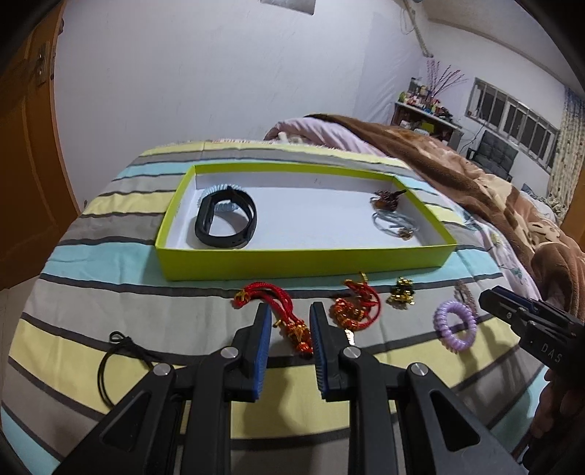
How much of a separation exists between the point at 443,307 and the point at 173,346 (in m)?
0.216

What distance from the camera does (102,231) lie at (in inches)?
7.08

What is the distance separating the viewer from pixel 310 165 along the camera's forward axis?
0.268m

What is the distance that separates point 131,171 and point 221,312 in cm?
30.5

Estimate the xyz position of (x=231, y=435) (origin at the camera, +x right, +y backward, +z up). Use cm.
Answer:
(-3.0, -8.8, -9.9)

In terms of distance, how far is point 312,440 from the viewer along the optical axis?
9.1cm

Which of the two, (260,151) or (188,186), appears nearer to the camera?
(188,186)

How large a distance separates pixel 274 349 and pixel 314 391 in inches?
1.46

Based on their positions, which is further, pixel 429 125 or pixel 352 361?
pixel 429 125

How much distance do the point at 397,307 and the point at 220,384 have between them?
0.153 metres

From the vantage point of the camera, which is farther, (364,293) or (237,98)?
(237,98)

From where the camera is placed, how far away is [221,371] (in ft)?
0.216

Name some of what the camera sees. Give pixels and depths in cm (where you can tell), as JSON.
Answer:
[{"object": "black wristband", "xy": [223, 223], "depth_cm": 21.2}, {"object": "lime-green tray", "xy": [303, 261], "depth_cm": 16.1}, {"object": "black elastic hair tie", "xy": [118, 347]}, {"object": "brown clip", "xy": [387, 199], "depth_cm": 26.3}, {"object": "purple coil tie", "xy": [455, 325]}, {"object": "red cord charm", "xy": [283, 311]}]

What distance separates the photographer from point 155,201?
23.0 cm

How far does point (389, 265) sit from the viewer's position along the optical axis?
0.602 ft

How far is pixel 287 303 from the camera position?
15.3cm

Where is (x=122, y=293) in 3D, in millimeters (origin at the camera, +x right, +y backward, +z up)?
(-129, -138, -33)

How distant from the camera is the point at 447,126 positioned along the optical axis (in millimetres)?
1564
